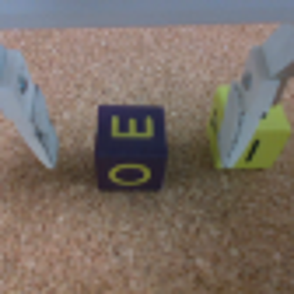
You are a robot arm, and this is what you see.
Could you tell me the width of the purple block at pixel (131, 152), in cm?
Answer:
3.4cm.
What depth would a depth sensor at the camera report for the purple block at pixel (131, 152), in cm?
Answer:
17.7cm.
